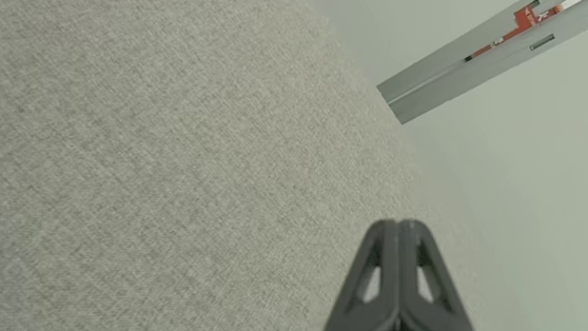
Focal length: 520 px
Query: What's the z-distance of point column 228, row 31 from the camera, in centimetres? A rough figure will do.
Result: Looks like 28 centimetres.
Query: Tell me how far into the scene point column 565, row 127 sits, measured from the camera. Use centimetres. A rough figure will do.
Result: That's 72 centimetres.
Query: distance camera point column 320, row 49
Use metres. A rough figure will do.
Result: It's about 0.37 metres away.
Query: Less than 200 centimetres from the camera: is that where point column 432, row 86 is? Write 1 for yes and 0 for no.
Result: 1
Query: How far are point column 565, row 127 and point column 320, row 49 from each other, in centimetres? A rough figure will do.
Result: Approximately 52 centimetres.
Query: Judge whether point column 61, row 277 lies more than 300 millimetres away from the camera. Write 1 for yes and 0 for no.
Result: 0
